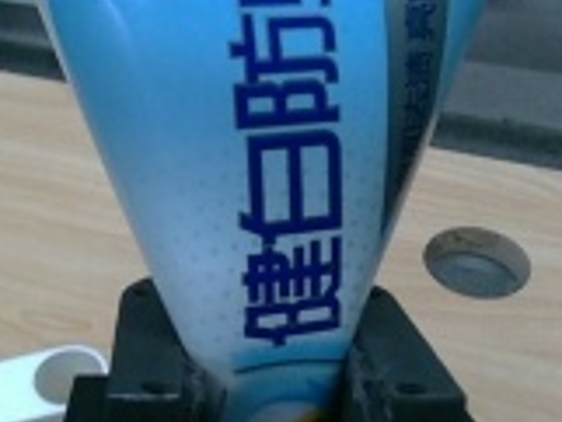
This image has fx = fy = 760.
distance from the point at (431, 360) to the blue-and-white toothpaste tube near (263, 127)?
0.032 m

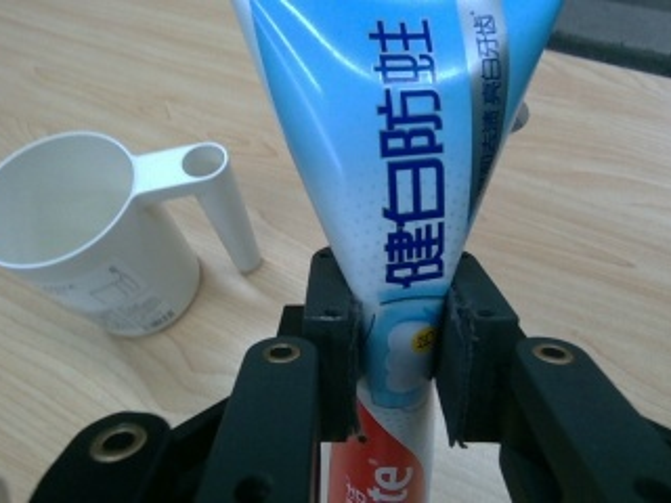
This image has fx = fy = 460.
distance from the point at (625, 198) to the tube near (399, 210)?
0.290 m

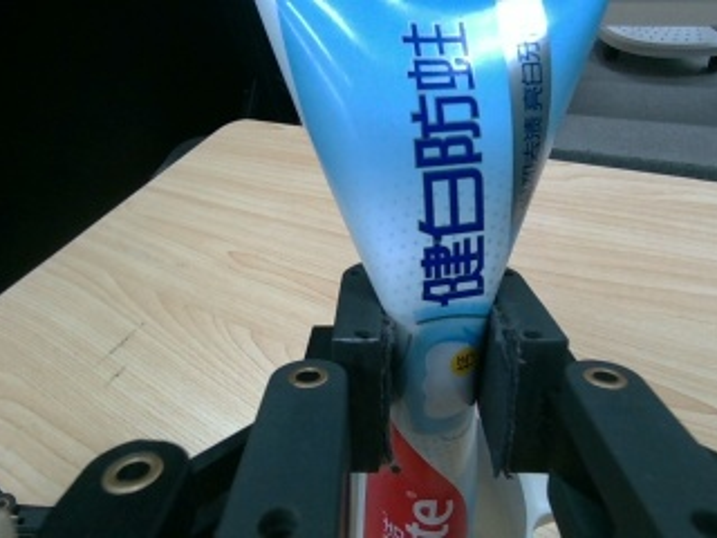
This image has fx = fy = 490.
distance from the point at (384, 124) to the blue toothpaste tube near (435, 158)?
0.009 m

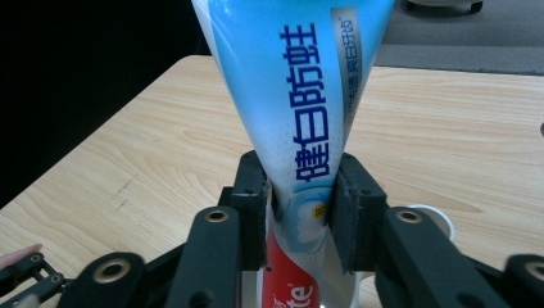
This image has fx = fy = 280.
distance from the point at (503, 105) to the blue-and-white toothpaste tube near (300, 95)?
0.305 m

